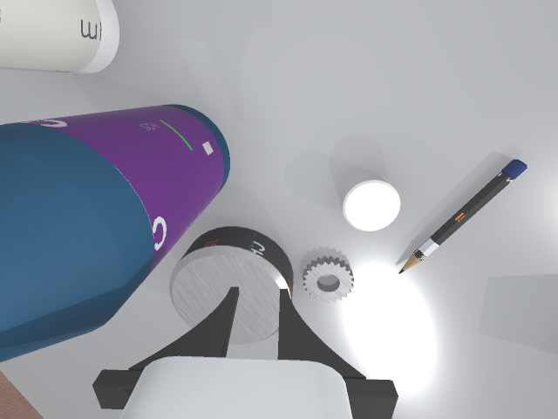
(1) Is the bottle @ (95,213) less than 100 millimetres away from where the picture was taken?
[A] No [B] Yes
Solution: [B] Yes
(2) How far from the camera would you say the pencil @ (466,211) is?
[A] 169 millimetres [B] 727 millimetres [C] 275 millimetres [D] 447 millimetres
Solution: [A] 169 millimetres
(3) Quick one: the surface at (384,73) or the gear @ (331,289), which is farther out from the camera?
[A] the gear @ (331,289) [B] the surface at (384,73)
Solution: [A] the gear @ (331,289)
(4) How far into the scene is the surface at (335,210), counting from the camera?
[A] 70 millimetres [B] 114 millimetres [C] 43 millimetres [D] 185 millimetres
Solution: [D] 185 millimetres
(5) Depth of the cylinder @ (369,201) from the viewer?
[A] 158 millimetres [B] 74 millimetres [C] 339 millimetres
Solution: [A] 158 millimetres
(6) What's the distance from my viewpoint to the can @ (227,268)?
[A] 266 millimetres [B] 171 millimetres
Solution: [B] 171 millimetres
